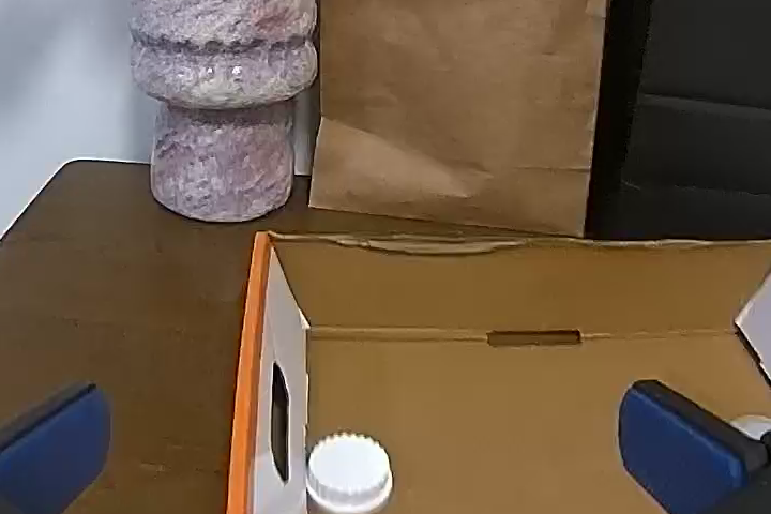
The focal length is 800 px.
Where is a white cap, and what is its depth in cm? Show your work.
Pixel: (350, 475)
Opposite edges: (306, 475), (393, 475)
Size in the image = 393 - 306 = 87 px
Real size ≈ 3.9 cm
Distance from the camera = focal length · real size / size in the image = 800 · 3.9 / 87 = 35.9 cm
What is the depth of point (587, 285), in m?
0.459
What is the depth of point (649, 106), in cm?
51.6
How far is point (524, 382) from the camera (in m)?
0.437
